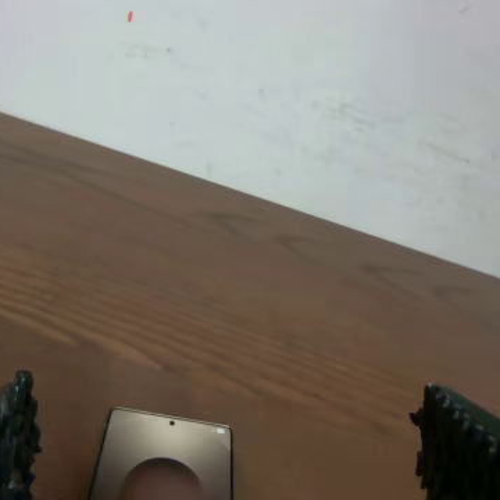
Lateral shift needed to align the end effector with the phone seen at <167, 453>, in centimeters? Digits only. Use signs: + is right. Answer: -4.0
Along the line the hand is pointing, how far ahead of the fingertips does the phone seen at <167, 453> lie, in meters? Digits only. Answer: 0.108
